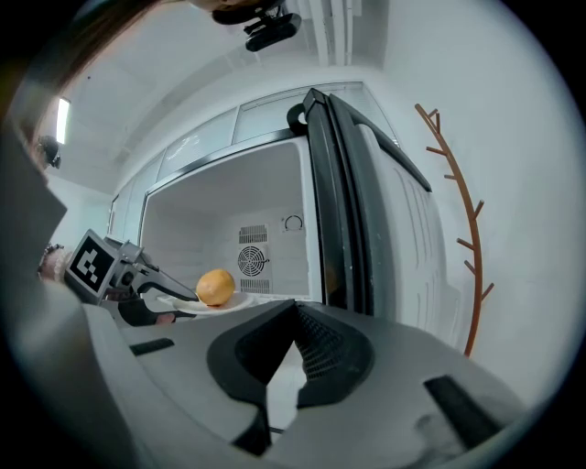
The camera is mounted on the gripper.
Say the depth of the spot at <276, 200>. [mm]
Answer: 310 mm
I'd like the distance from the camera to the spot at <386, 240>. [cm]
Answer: 8.4 cm
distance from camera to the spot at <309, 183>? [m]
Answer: 0.137 m
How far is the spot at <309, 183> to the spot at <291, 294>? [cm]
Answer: 27.7 cm
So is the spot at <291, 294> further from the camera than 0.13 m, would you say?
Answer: yes
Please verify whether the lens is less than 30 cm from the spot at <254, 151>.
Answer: yes
